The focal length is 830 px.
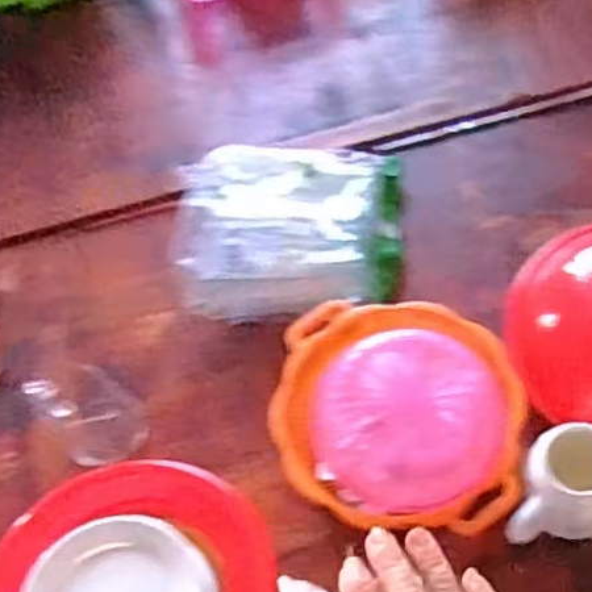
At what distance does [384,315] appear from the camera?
78.0cm

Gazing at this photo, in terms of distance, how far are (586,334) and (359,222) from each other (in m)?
0.271

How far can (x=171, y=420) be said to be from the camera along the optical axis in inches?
34.59

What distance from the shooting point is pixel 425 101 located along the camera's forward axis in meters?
1.011

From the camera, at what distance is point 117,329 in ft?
3.216

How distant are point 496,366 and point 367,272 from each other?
0.184 metres

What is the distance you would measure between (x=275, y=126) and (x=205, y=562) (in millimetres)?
525

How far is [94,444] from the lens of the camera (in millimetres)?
875

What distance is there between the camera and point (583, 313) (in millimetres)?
761

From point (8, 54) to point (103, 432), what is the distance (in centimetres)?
54.4

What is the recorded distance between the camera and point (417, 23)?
1092mm

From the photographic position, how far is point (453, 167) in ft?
3.101

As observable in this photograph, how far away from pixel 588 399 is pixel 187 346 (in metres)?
0.415

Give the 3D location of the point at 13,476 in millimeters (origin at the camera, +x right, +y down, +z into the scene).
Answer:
(-272, 182, 859)

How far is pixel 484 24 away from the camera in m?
1.078

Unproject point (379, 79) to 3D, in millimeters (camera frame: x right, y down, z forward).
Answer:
(104, -247, 1031)

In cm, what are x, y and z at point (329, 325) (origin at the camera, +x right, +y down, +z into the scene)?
(3.3, 2.9, 78.9)
